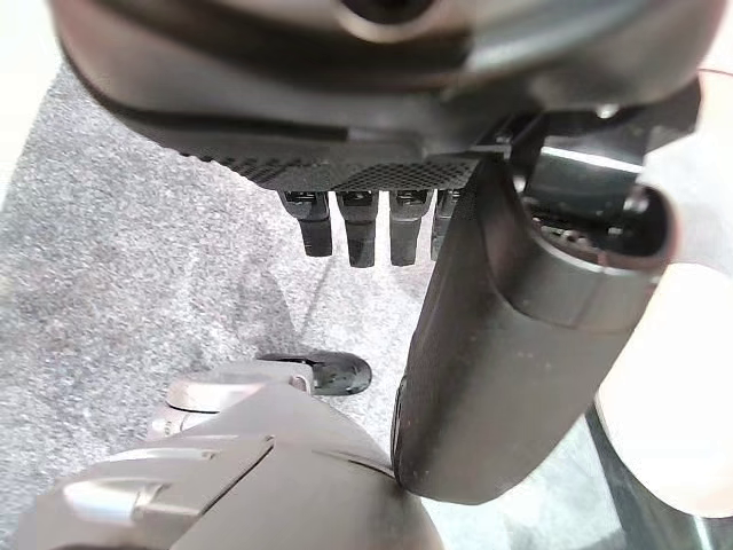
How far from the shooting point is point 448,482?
8.6 centimetres

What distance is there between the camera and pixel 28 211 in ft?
1.641

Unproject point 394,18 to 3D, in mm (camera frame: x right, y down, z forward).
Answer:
(1, -31, 39)

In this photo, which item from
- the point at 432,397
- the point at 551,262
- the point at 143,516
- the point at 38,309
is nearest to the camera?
the point at 551,262

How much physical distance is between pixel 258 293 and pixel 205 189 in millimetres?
188

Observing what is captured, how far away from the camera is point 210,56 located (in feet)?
0.136

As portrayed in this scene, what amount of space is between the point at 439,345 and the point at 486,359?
0.011m

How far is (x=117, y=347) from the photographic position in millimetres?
500

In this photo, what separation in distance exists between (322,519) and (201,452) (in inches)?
2.27

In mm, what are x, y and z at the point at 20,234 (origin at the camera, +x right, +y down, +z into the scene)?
(-529, -83, 494)

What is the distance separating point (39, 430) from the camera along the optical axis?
46.4 centimetres

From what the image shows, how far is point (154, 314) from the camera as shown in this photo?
51.5 centimetres

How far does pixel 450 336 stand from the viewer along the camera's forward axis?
0.065 metres

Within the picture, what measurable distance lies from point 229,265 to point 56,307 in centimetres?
23.9

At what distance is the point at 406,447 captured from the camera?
0.090m

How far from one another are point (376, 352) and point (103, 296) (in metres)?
0.414

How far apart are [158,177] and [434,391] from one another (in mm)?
629

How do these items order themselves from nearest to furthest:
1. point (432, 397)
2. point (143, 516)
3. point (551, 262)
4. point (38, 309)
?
point (551, 262) < point (432, 397) < point (143, 516) < point (38, 309)

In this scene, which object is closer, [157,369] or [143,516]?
[143,516]

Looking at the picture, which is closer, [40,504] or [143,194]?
[40,504]

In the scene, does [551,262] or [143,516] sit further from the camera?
[143,516]

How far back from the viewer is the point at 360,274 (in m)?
0.587

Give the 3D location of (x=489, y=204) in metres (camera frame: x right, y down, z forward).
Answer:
(0.017, -0.014, 0.056)
